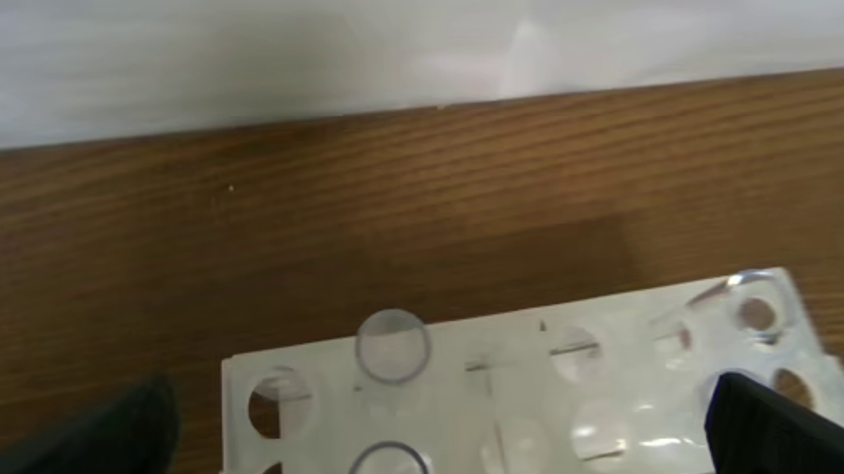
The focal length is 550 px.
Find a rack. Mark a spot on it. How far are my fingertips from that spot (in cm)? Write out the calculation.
Where the fingertips would meet: pixel (440, 406), depth ≈ 9.6 cm
Rack: pixel (587, 404), depth ≈ 15.7 cm
Forward = object depth − fingertip depth = 15.7 − 9.6 = 6.1 cm
Right of the fingertips ≈ 4.3 cm
Down from the fingertips ≈ 2.2 cm
Total distance = √(forward² + right² + down²) = √(6.1² + 4.3² + 2.2²) = 7.8 cm
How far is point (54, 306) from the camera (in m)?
0.244
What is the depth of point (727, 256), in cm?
27.9
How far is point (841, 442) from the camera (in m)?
0.070
